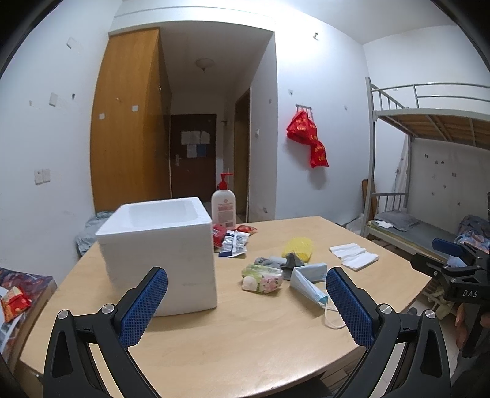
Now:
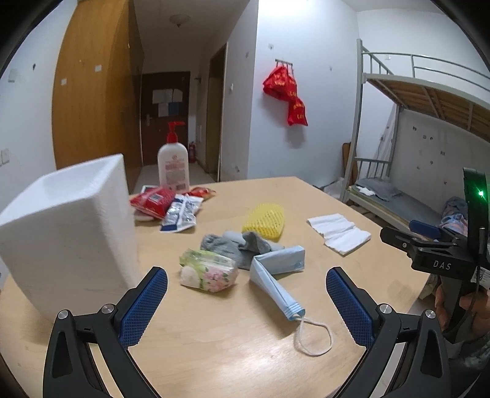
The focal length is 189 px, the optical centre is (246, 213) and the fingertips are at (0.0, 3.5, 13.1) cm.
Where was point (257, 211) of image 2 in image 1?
[291, 242]
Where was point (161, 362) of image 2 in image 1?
[232, 334]
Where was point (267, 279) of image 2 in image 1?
[304, 280]
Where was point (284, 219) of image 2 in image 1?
[312, 248]
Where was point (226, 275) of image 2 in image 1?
[277, 279]
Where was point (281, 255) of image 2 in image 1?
[311, 268]
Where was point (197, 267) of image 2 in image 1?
[256, 276]
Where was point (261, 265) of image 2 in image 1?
[299, 272]
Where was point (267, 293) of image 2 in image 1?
[302, 291]
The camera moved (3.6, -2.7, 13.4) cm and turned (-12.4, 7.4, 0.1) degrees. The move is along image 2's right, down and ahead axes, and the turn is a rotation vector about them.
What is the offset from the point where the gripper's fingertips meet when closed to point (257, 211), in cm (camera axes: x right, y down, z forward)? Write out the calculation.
In image 1: (291, 242)
Lens distortion: too large to triangulate
Depth by eye ~ 39.5 cm
Right of the camera = (x - centre x) * depth / focal length = (257 - 246) * 39.5 / 189 = 2.3 cm
Down from the camera = (y - centre y) * depth / focal length = (211 - 213) * 39.5 / 189 = -0.4 cm
From the fingertips = (right, down, depth) - fingertips = (2.3, -0.4, 39.5) - (0.0, 3.5, 13.1) = (2.3, -3.9, 26.4) cm
Is that point where the fingertips would close? no
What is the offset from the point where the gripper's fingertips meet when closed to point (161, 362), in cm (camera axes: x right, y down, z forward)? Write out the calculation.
In image 1: (232, 334)
Lens distortion: too large to triangulate
Depth by eye ~ 13.6 cm
Right of the camera ~ -8.9 cm
Down from the camera ~ 15.6 cm
From the fingertips = (right, down, depth) - fingertips = (-8.9, 15.6, 13.6) - (0.0, 3.5, 13.1) = (-8.9, 12.1, 0.5) cm
Is that point where the fingertips would close? no
